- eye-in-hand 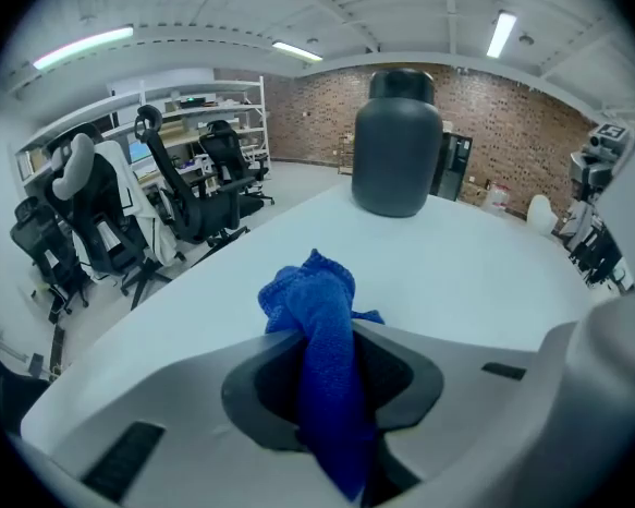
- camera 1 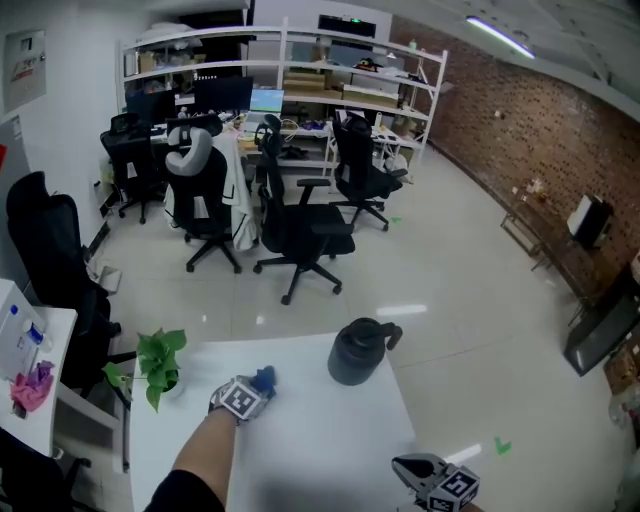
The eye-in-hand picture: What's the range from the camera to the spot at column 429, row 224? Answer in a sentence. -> Its depth is about 9.3 inches.
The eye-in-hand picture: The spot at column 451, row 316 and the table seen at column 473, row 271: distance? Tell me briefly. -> approx 3.3 inches
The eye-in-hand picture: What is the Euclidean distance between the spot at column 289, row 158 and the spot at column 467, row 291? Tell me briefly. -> Roughly 215.0 inches.
